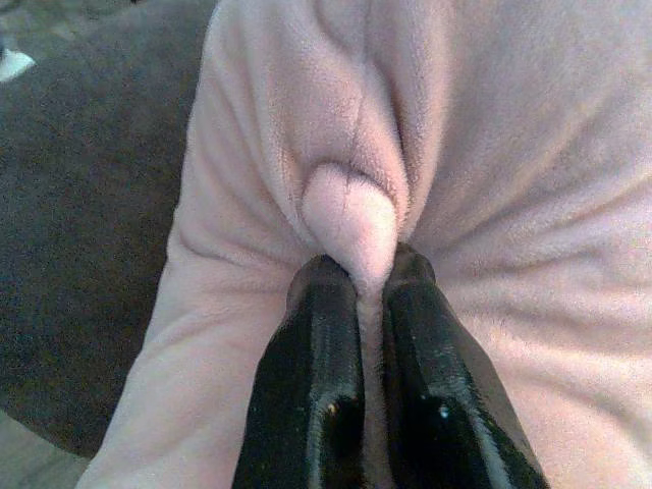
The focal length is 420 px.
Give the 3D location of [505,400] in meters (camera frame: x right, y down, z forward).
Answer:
(0.027, 0.023, 0.060)

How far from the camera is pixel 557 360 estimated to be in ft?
0.298

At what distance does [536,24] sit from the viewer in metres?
0.073

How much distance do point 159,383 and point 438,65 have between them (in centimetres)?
9.9

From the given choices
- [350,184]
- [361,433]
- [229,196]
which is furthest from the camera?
[229,196]

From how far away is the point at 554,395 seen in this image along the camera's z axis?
0.088m

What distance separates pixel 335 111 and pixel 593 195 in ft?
0.188

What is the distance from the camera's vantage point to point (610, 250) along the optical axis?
8.7 centimetres

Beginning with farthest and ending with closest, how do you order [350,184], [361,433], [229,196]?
[229,196]
[350,184]
[361,433]

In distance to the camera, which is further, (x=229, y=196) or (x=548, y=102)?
(x=229, y=196)

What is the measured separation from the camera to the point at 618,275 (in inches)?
3.45

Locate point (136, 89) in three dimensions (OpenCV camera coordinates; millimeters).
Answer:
(-106, -86, 224)

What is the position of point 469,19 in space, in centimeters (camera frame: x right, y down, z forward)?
(2.6, -4.2, 7.4)

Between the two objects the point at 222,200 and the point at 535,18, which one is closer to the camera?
the point at 535,18

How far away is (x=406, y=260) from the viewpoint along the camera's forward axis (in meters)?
0.087

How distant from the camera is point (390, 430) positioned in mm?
68

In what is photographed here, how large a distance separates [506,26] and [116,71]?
0.728 ft

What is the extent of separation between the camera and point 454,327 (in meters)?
0.066

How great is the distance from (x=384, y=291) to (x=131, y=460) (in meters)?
0.069

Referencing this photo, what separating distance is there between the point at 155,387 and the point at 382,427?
0.064 m

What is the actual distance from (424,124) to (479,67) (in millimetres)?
14

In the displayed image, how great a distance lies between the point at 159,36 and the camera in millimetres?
245
